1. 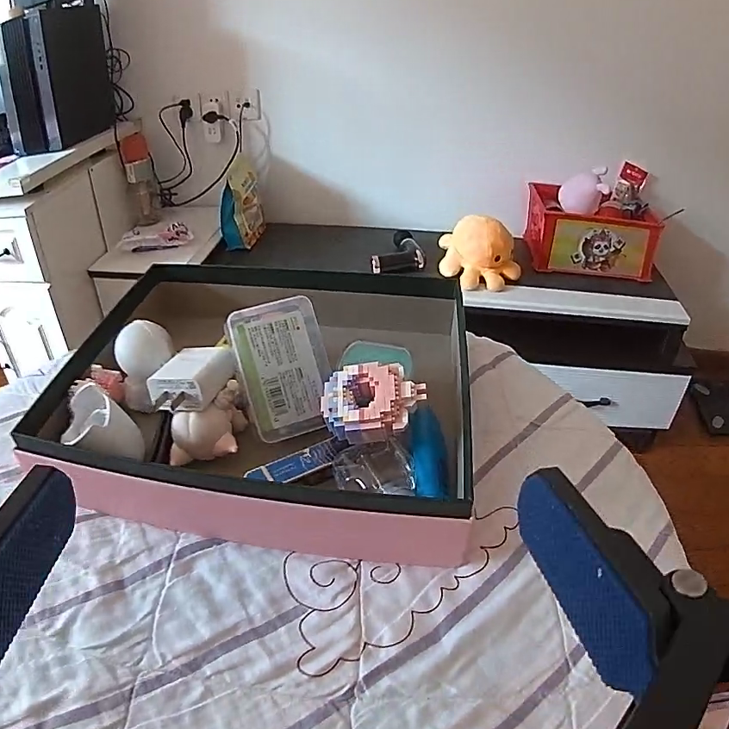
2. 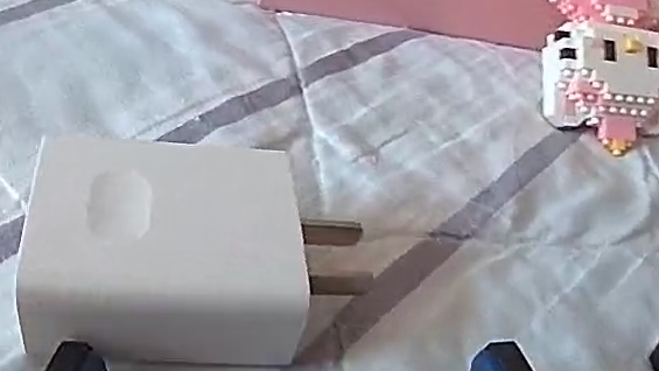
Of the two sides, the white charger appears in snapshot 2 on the left.
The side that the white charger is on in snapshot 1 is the left.
